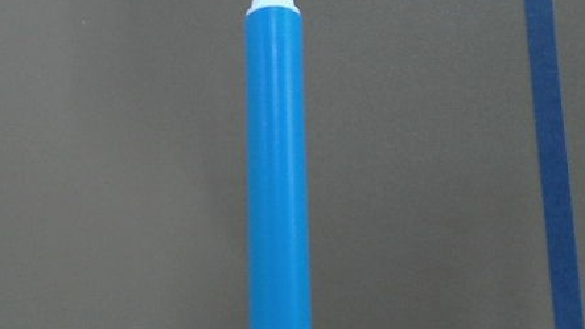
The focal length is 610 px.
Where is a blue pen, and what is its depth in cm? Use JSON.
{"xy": [279, 264], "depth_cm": 14.2}
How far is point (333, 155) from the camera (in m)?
0.252
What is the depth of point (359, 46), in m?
0.253
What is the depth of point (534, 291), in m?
0.231
